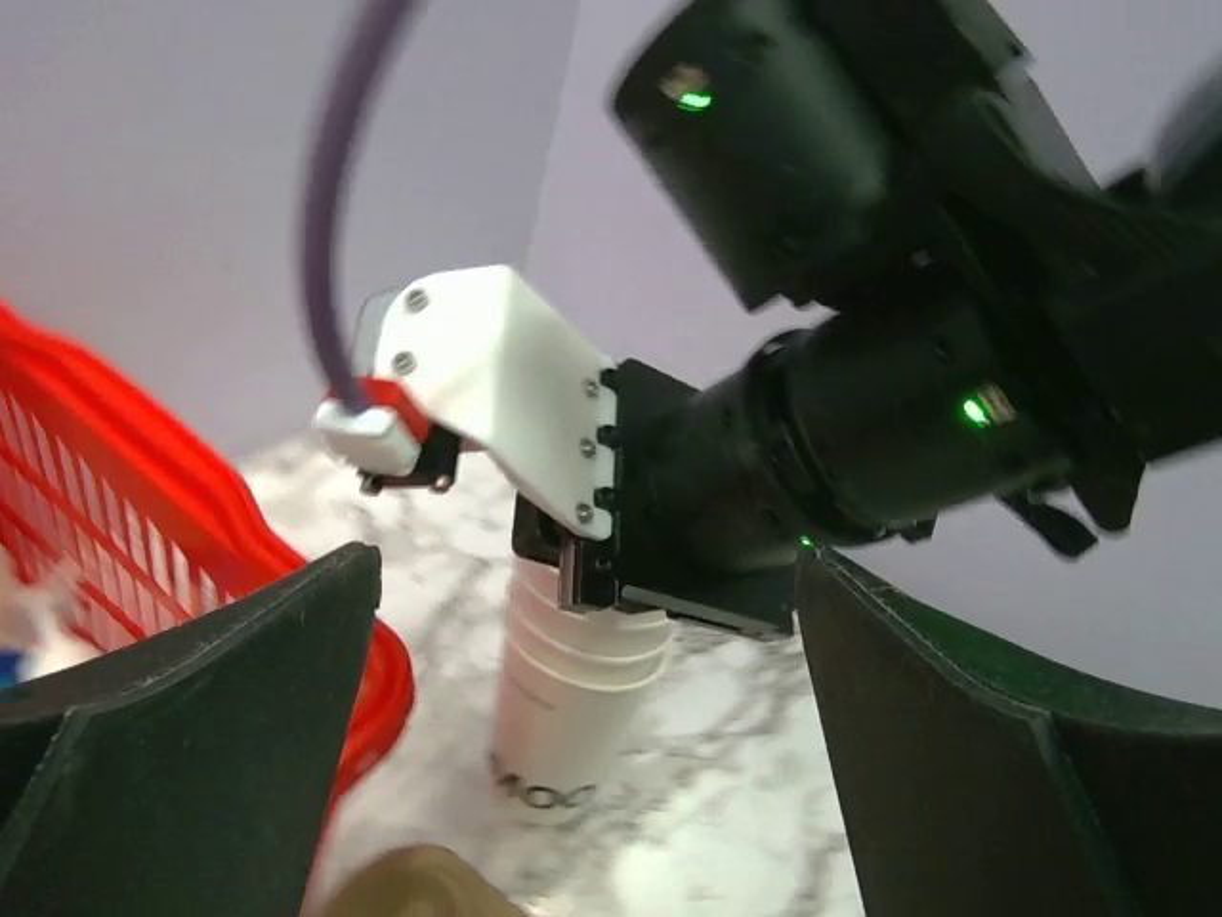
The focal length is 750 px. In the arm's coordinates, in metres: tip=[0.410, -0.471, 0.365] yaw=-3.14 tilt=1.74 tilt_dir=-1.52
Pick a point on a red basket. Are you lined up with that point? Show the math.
Red basket: at (111, 488)
Spot straight below the gripper: below the picture
Offset right in the picture: about -0.168 m
Offset up in the picture: about 0.121 m
Picture right, in the arm's axes = (cos(yaw), sin(yaw)) = (cos(-3.14), sin(-3.14)) = (-1.000, -0.002)
Picture up, in the arm's axes = (-sin(yaw), cos(yaw)) = (0.002, -1.000)
Move = offset right * picture right + offset up * picture up = -0.168 * (-1.000, -0.002) + 0.121 * (0.002, -1.000) = (0.168, -0.121) m
Goal = tip + move = (0.410, -0.471) + (0.168, -0.121) = (0.578, -0.592) m
Length of the move = sqrt(0.168^2 + (-0.121)^2) = 0.207 m
Lined up (within 0.02 m)? 0.207 >= 0.02, so no
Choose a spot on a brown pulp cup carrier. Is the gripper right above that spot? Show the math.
Brown pulp cup carrier: at (417, 879)
Spot straight below the gripper: below the picture
Offset right in the picture: about -0.017 m
Offset up in the picture: about 0.024 m
Picture right, in the arm's axes = (cos(yaw), sin(yaw)) = (cos(-3.14), sin(-3.14)) = (-1.000, -0.002)
Picture up, in the arm's axes = (-sin(yaw), cos(yaw)) = (0.002, -1.000)
Move = offset right * picture right + offset up * picture up = -0.017 * (-1.000, -0.002) + 0.024 * (0.002, -1.000) = (0.017, -0.024) m
Goal = tip + move = (0.410, -0.471) + (0.017, -0.024) = (0.427, -0.495) m
Length of the move = sqrt(0.017^2 + (-0.024)^2) = 0.029 m
Lined up (within 0.02 m)? 0.029 >= 0.02, so no
